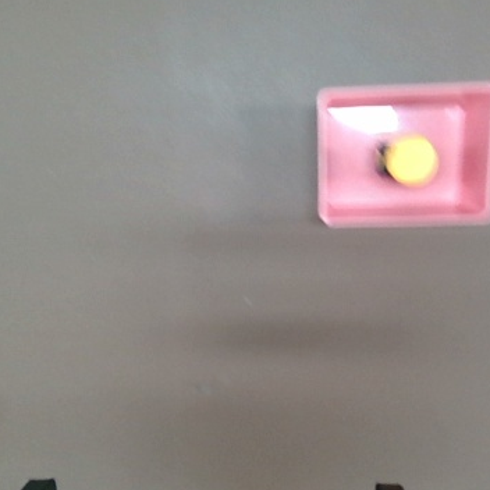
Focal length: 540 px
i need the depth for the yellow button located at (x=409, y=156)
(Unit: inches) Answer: 17.0 inches
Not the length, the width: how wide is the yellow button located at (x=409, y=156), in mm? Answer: 43 millimeters
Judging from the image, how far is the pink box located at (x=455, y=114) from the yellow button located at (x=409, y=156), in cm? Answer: 10.8 centimeters
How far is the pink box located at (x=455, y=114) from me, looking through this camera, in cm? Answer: 50.0 centimeters
